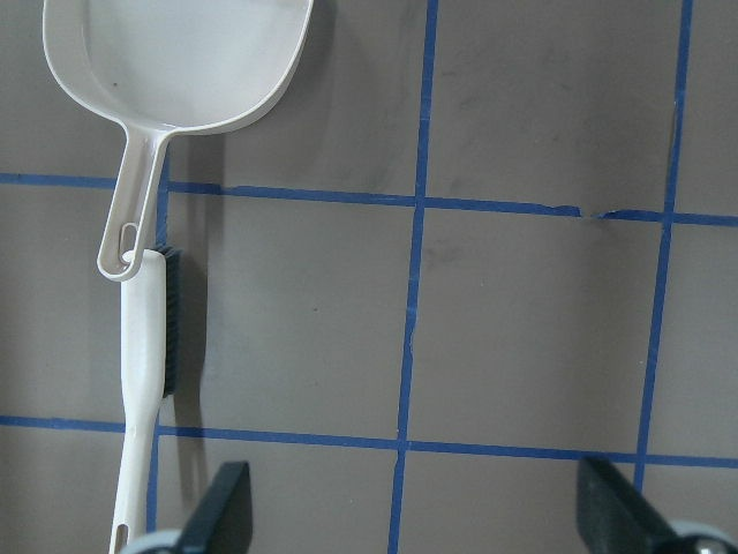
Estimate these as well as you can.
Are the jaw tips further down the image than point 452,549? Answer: No.
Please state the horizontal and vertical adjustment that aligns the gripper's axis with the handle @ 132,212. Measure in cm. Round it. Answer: Left: 21 centimeters, up: 8 centimeters.
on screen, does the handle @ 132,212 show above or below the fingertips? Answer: Above.
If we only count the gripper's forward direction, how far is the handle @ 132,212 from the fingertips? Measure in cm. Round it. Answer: About 28 centimeters.
